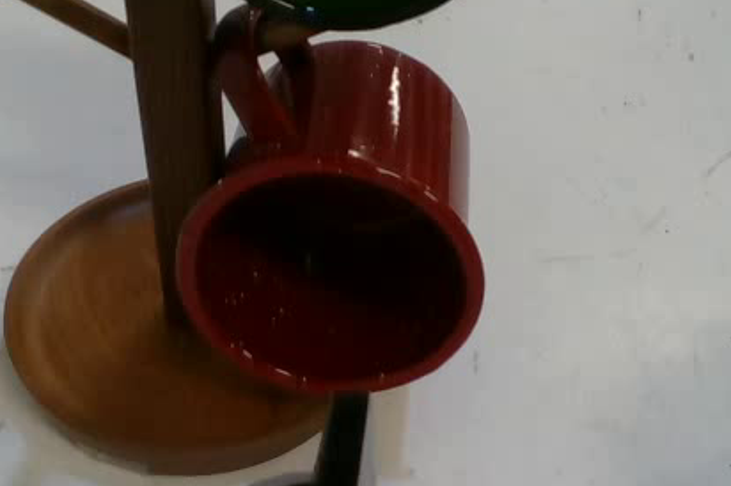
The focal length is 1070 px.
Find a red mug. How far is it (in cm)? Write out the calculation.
Pixel: (332, 274)
Endpoints: (309, 390), (371, 43)
Span in pixels = √((371 - 309)² + (390 - 43)²) = 352 px
Actual span ≈ 12.5 cm
Depth = focal length · actual span / span in pixels = 1070 · 12.5 / 352 = 38.0 cm
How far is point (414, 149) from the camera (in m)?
0.340
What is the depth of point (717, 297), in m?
0.475
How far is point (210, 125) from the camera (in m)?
0.356
